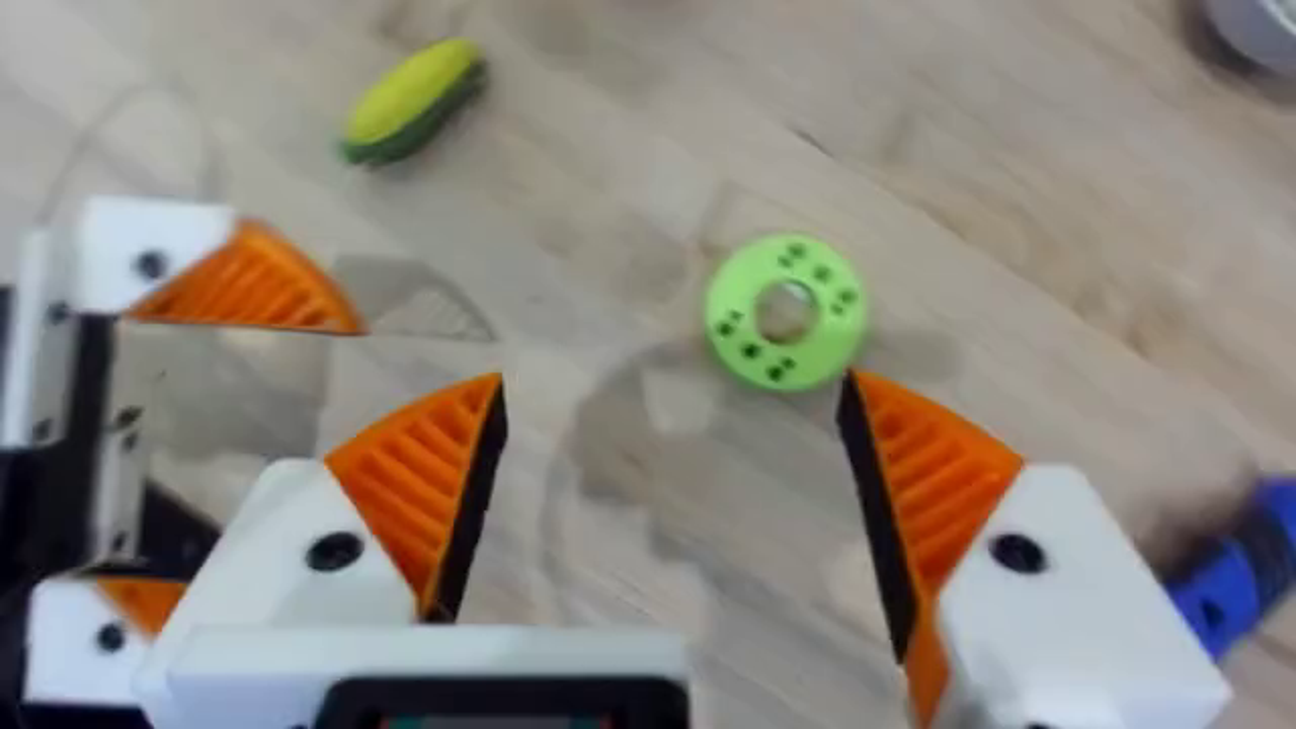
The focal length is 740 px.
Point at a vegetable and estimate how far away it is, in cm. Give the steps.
Position in the image: (412, 102)
Edges: (351, 162), (470, 43)
Size in pixels = sqrt((470 - 351)**2 + (162 - 43)**2) = 168 px
Real size ~ 9.4 cm
Distance from the camera = focal length * real size / size in pixels = 740 * 9.4 / 168 = 41.4 cm
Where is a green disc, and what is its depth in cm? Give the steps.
Position in the image: (786, 310)
Edges: (705, 311), (867, 311)
Size in pixels = 867 - 705 = 162 px
Real size ~ 8.9 cm
Distance from the camera = focal length * real size / size in pixels = 740 * 8.9 / 162 = 40.7 cm
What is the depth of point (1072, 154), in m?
0.43
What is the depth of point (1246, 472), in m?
0.43
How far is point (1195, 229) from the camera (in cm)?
42.5
